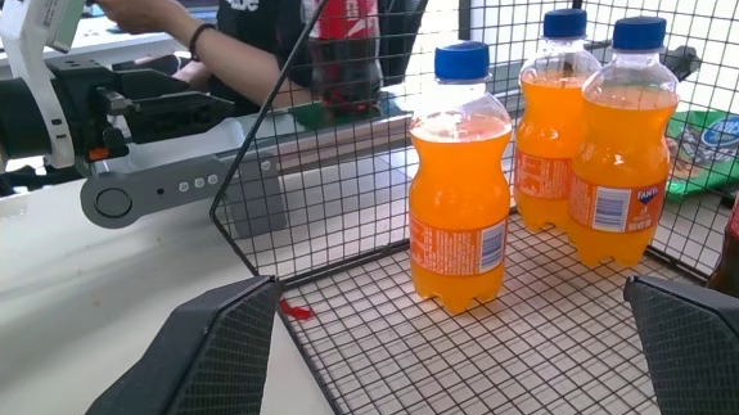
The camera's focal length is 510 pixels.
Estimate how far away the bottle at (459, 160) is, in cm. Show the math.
True span: about 15.9 cm
Edges: (457, 312), (462, 43)
Span in the image = sqrt((462 - 457)^2 + (312 - 43)^2) = 269 px
Distance from the camera = focal length * true span / span in the image = 510 * 15.9 / 269 = 30.1 cm
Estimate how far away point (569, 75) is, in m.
0.349
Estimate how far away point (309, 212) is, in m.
0.457
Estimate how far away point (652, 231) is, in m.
0.346
